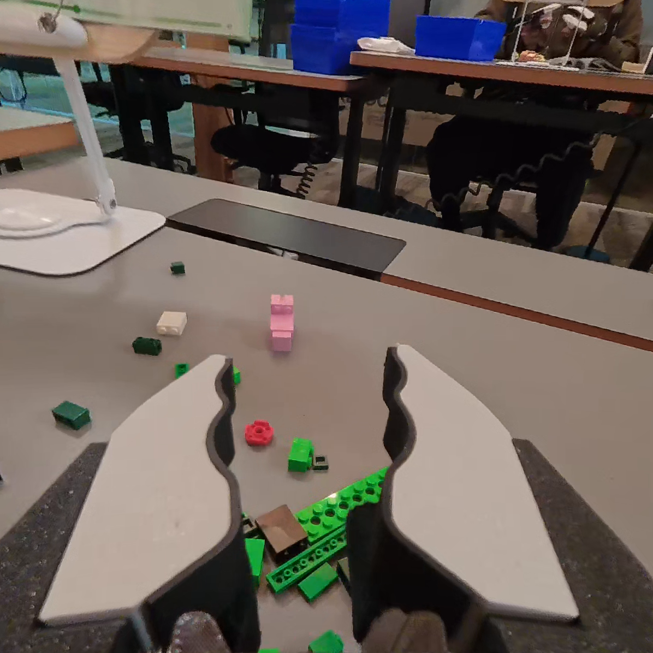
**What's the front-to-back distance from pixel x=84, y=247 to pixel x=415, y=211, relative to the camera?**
1575 mm.

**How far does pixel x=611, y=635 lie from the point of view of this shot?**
54 mm.

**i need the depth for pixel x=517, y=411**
273 mm.

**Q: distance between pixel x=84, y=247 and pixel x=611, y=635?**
465 mm.

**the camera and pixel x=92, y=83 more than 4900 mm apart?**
No.

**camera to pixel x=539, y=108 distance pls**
1395 mm.

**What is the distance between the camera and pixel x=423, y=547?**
66 mm.

